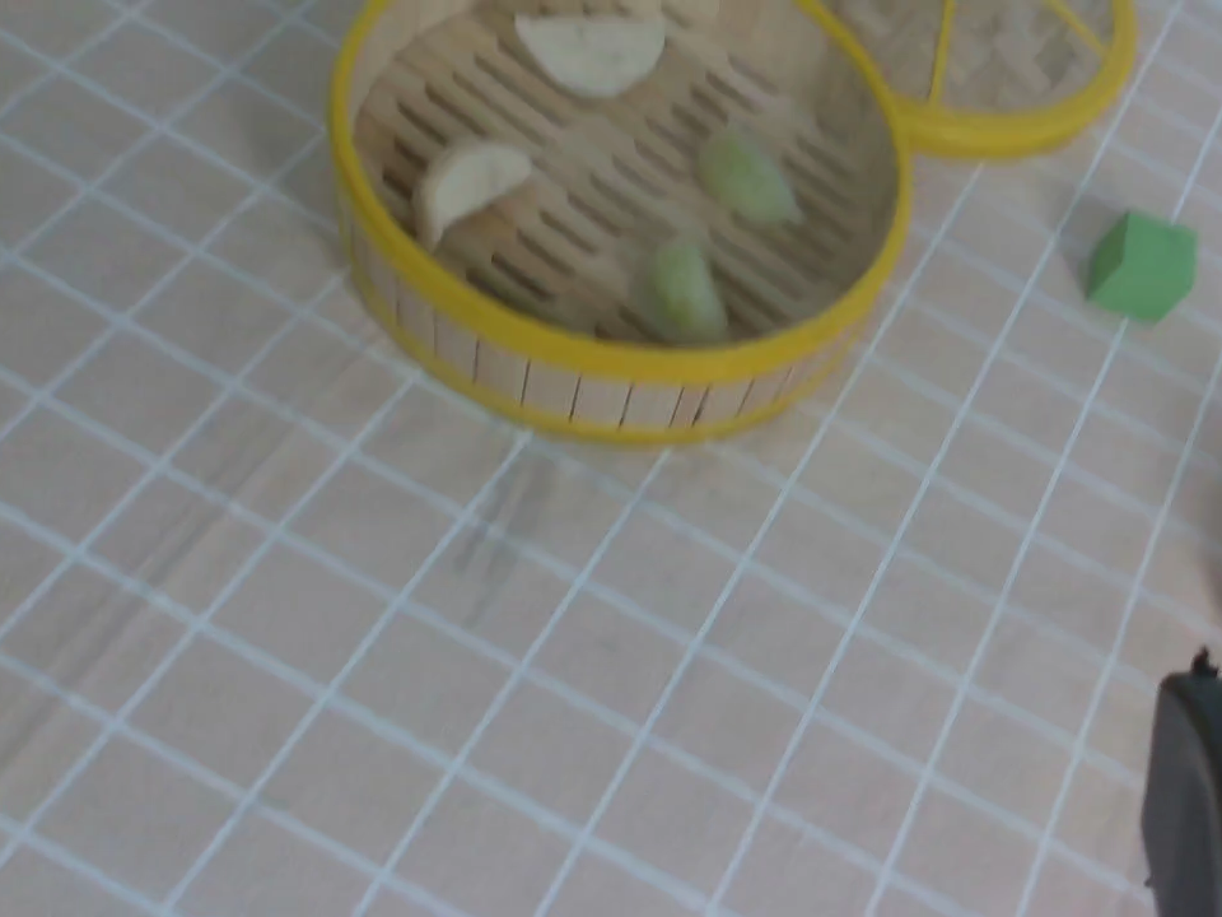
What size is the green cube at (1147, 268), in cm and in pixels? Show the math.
Real span ≈ 4.7 cm
Opposite edges: (1094, 251), (1193, 283)
Span in the image = √((1193 - 1094)² + (283 - 251)²) = 104 px
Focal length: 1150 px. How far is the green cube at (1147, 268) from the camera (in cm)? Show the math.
Distance from the camera = focal length · real span / span in the image = 1150 · 4.7 / 104 = 52.0 cm
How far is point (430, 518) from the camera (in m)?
0.415
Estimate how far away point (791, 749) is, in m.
0.406
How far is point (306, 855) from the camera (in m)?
0.356
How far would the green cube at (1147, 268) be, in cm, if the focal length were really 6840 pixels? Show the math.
Distance from the camera = focal length · real span / span in the image = 6840 · 4.7 / 104 = 309.1 cm
